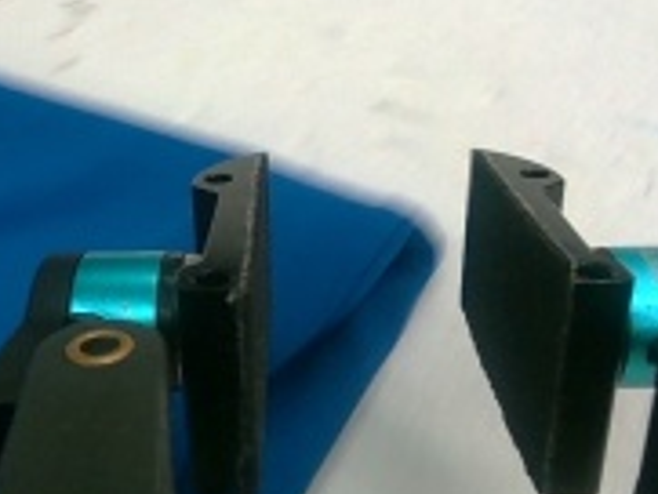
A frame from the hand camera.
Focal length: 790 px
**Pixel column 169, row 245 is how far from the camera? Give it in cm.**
roughly 16.3cm

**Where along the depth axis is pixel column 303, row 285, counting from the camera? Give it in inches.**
roughly 6.0in

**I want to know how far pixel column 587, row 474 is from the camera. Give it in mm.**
roughly 91mm

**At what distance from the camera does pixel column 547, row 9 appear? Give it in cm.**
roughly 19.1cm

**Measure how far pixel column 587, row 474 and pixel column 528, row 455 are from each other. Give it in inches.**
roughly 0.3in

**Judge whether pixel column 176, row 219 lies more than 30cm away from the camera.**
no

